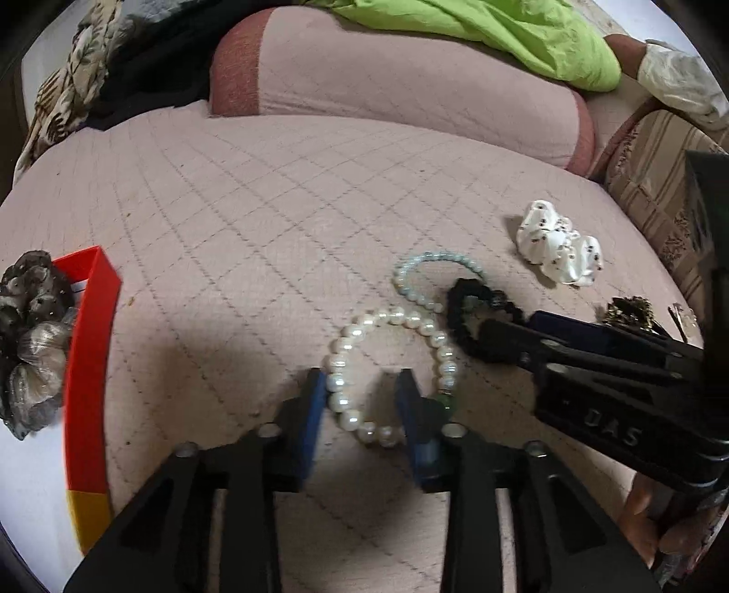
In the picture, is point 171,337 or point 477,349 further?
point 477,349

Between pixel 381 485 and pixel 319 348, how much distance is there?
0.069 metres

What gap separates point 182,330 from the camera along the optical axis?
122 mm

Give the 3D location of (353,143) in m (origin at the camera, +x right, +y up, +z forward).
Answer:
(-0.009, 0.178, 0.271)

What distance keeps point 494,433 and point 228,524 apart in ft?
0.404

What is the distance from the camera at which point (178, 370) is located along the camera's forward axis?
11.1cm

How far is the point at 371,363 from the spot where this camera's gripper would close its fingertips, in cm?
0.9

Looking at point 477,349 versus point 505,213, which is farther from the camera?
point 505,213

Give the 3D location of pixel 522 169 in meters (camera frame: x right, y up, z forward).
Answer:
(0.237, 0.202, 0.331)

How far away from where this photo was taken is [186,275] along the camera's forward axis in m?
0.142

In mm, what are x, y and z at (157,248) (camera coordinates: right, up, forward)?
(-138, 39, 150)

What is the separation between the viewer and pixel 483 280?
7.00 inches

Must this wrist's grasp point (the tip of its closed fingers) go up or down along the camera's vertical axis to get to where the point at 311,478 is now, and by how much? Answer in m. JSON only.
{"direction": "down", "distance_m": 0.035}

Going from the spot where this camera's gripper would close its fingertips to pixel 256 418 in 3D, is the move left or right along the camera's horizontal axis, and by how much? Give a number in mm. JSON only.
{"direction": "left", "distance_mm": 45}

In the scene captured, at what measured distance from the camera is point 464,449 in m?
0.066

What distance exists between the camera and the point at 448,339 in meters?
0.147

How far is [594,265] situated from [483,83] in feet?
1.221

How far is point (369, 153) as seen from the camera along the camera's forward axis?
25.9 cm

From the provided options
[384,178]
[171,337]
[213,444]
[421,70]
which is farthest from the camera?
[421,70]

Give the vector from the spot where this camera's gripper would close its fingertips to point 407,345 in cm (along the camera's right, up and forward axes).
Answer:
(2.3, 1.5, 1.0)

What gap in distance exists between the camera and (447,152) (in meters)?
0.298

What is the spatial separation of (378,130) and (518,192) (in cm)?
19.1

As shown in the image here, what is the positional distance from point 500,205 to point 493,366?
0.590 ft

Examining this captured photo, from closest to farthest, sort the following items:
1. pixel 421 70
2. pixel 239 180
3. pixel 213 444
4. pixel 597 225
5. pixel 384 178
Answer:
pixel 213 444
pixel 239 180
pixel 384 178
pixel 597 225
pixel 421 70

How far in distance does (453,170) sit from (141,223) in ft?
0.988

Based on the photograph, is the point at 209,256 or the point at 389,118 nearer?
the point at 209,256

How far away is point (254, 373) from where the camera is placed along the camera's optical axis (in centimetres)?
11.8
